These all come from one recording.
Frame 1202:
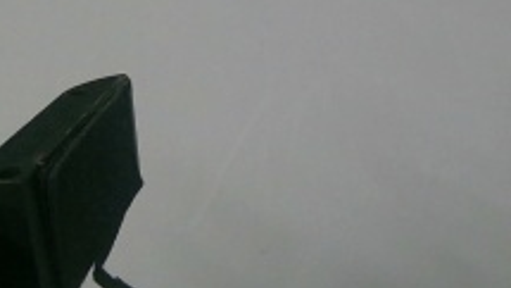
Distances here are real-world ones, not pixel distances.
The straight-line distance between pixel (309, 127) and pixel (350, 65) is 1.6 inches.
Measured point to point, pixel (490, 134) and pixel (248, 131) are 3.7 inches apart.
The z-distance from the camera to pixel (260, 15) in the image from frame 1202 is 10.3 inches.
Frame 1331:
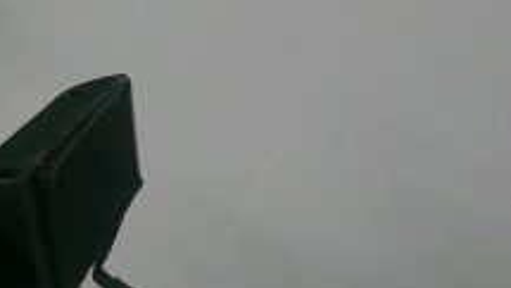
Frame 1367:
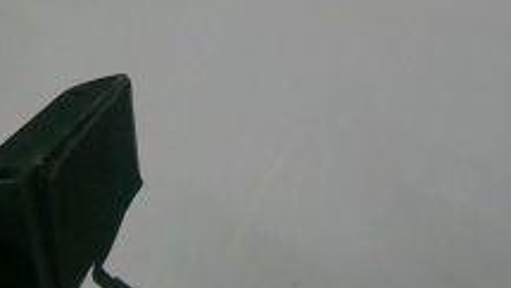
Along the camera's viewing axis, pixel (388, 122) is 8.8 inches out.
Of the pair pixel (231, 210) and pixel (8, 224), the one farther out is pixel (231, 210).
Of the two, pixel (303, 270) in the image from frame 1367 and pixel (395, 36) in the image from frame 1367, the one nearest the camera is pixel (303, 270) in the image from frame 1367.
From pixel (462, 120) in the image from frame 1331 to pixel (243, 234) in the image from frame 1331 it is 4.1 inches.
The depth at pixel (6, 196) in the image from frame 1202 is 2.6 inches.
